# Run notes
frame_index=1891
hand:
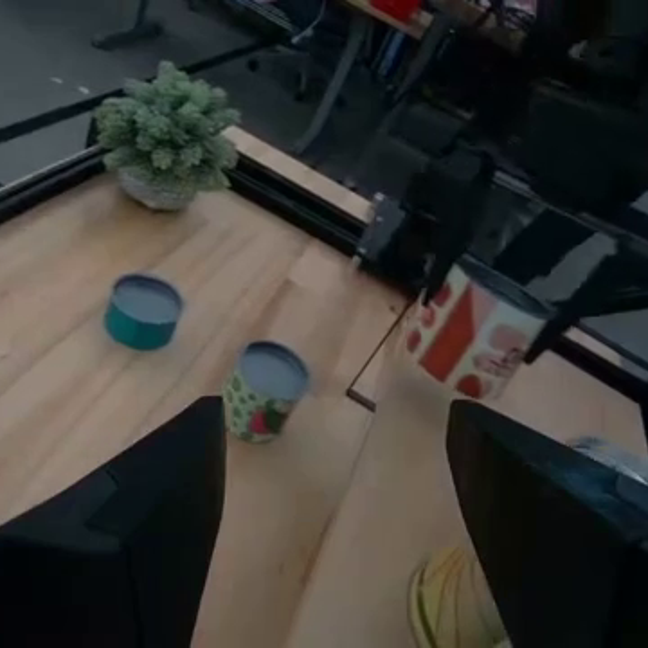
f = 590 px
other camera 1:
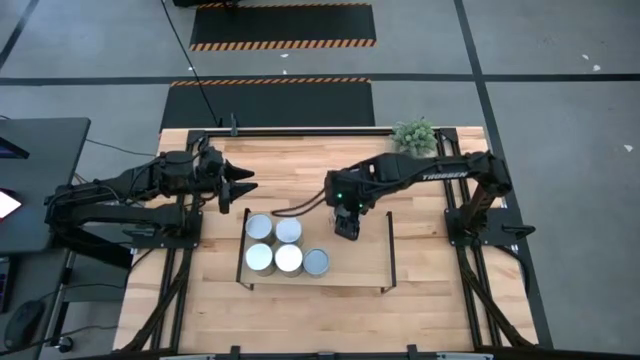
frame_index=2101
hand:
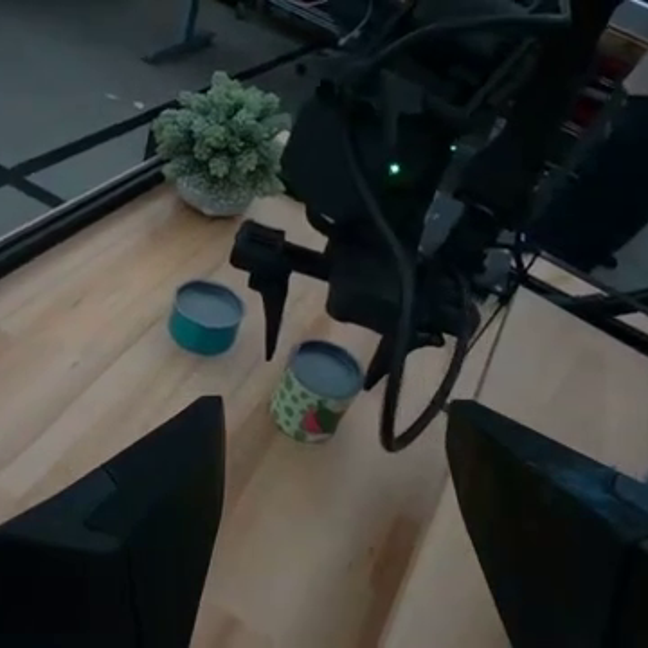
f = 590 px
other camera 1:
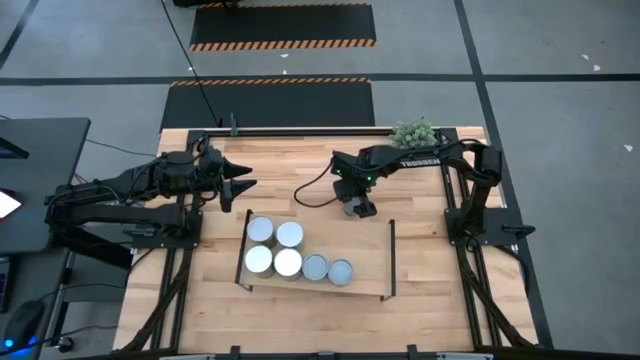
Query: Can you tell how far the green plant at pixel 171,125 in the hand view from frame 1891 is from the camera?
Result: About 0.584 metres.
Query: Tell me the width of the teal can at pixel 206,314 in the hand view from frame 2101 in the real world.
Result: About 0.060 metres.
